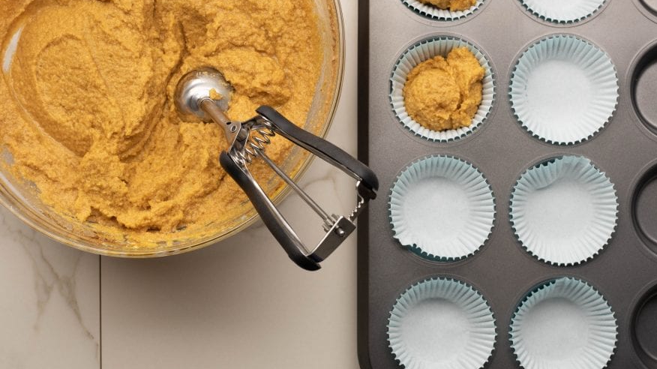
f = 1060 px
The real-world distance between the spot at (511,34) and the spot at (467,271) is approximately 0.17 m.
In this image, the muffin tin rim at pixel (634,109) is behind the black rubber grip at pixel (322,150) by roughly 0.13 m.
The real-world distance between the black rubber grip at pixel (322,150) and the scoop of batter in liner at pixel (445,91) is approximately 0.14 m.
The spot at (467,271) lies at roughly 0.73 m from the camera.
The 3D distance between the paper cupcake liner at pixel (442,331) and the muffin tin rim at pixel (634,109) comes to 0.21 m.
